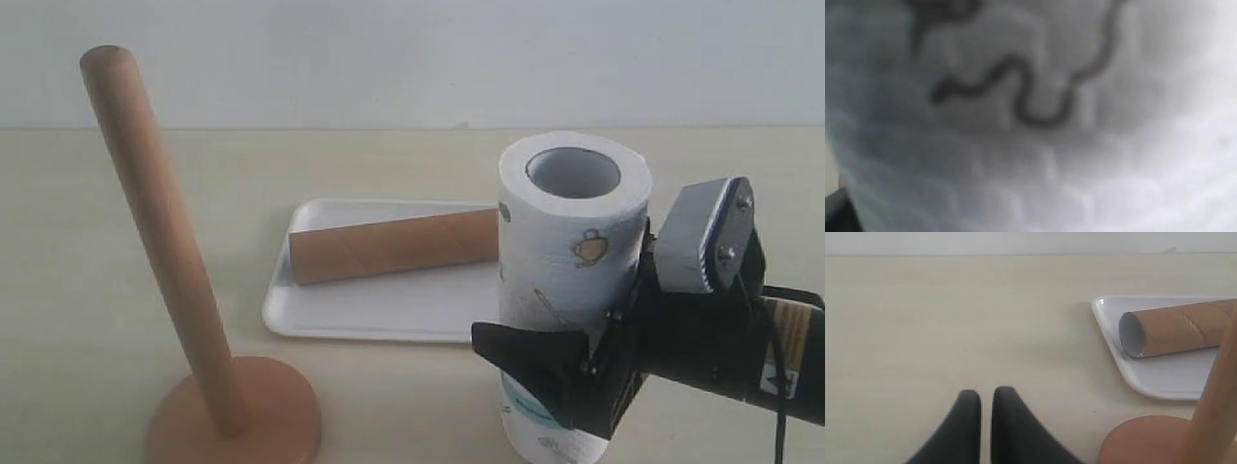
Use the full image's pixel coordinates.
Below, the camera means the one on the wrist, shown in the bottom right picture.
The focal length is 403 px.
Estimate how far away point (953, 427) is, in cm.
9.0
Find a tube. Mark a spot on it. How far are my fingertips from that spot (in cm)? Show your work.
Where the fingertips would meet: pixel (991, 435), depth ≈ 12.0 cm
Tube: pixel (1185, 325), depth ≈ 42.6 cm
Ahead = object depth − fingertip depth = 42.6 − 12.0 = 30.6 cm
Right of the fingertips ≈ 20.6 cm
Down from the fingertips ≈ -3.5 cm
Total distance = √(ahead² + right² + down²) = √(30.6² + 20.6² + (-3.5)²) = 37.1 cm
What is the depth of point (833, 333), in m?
0.491
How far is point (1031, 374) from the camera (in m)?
0.426
